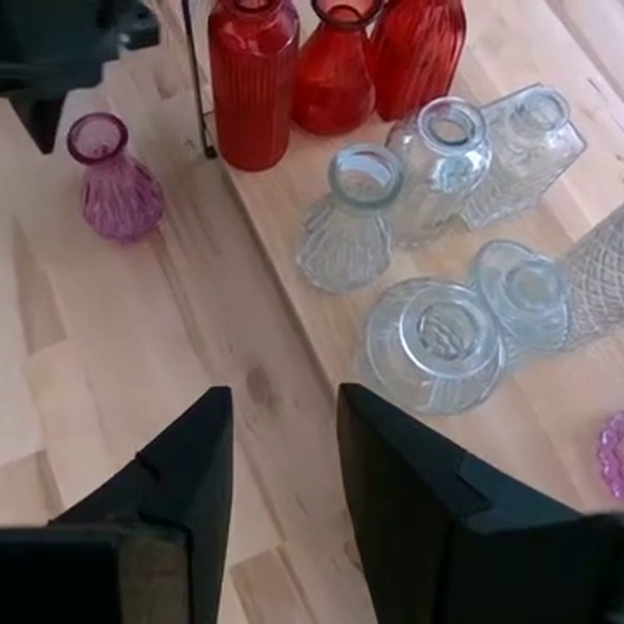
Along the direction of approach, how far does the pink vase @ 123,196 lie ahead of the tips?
313 millimetres
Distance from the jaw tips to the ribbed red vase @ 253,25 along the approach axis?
252 millimetres
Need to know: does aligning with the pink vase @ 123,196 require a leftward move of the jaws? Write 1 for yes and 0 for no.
1
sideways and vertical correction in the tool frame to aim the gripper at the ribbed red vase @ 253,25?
1 millimetre right, 96 millimetres up
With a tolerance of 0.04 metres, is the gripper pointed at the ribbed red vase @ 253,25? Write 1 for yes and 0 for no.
0
